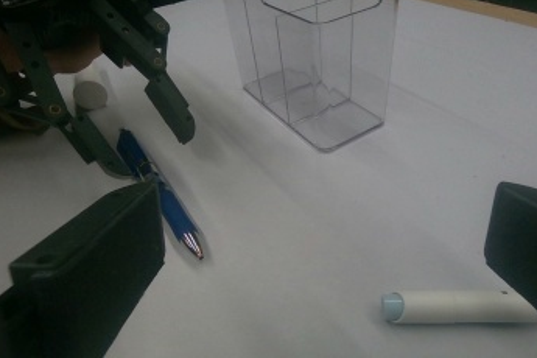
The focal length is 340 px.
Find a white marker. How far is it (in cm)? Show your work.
Pixel: (447, 307)
Edges: (463, 291), (463, 322)
Apparent size = 322 - 291 = 31 px
Physical size: about 1.2 cm
Depth = focal length * physical size / apparent size = 340 * 1.2 / 31 = 13.2 cm
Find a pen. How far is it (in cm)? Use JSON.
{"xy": [142, 167], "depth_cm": 22.6}
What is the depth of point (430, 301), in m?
0.137
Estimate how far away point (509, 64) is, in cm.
29.6
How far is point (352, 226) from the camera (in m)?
0.184
